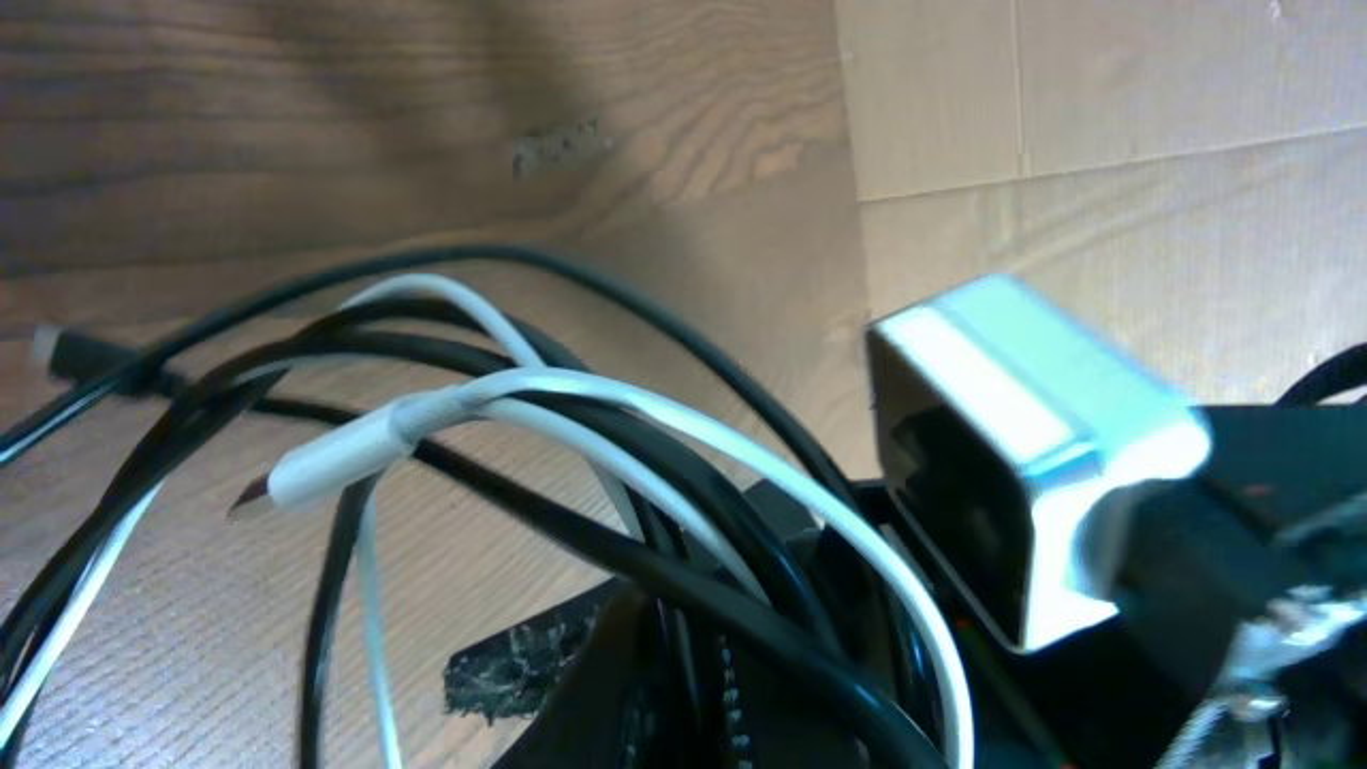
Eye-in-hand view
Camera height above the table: 21.7 cm.
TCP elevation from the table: 16.9 cm.
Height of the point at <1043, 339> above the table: 21.3 cm.
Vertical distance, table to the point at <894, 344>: 19.4 cm.
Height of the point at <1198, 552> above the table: 22.9 cm.
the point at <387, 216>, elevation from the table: 0.0 cm.
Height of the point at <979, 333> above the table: 20.5 cm.
